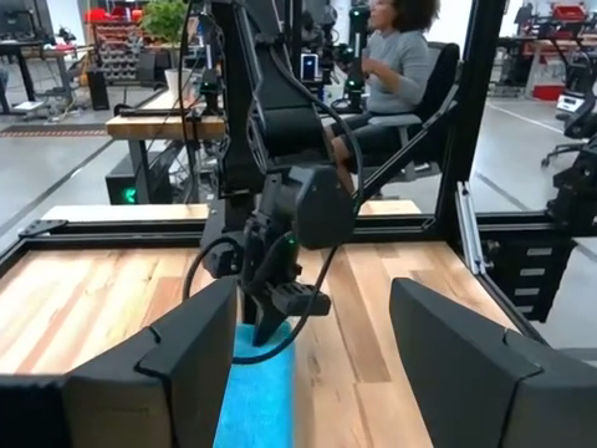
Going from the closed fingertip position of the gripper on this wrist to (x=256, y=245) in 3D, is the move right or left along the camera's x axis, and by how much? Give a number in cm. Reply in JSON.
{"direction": "left", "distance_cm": 4.9}

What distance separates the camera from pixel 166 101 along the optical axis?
194.5 cm

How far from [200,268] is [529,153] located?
4.130m

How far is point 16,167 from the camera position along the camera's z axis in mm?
3562

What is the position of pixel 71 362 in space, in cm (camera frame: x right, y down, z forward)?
(-26.6, 16.2, 45.6)

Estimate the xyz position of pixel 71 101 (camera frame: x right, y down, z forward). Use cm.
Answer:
(-296.7, -160.0, 512.9)

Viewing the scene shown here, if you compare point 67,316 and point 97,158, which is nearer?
point 67,316

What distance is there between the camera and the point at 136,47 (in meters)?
5.113

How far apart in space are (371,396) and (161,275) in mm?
367

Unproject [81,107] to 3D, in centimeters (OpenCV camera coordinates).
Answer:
(-295.2, -158.0, 534.5)

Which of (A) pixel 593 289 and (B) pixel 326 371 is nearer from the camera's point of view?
(B) pixel 326 371

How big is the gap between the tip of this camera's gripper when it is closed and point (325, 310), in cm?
33.6

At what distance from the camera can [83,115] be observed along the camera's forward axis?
5.158m

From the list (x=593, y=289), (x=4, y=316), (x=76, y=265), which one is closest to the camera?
(x=4, y=316)

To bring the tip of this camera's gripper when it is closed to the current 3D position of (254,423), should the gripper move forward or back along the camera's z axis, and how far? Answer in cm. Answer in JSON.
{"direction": "forward", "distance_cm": 26.8}

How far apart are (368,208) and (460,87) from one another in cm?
28.5

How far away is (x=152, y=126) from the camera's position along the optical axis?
1.591 metres

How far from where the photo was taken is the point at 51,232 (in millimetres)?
701

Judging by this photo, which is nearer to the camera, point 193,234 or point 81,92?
point 193,234

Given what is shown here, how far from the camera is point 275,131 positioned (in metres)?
0.393

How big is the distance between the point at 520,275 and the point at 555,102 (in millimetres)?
5868

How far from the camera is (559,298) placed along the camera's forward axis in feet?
6.832

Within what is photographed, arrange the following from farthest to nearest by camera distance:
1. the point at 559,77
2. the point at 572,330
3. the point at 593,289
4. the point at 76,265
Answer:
the point at 559,77 → the point at 593,289 → the point at 572,330 → the point at 76,265

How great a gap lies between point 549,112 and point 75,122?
604.7 centimetres

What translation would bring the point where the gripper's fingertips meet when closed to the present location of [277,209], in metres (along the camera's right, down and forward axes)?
(-0.027, -0.034, 0.282)

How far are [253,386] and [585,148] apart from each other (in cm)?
68.3

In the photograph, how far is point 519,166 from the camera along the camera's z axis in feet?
11.828
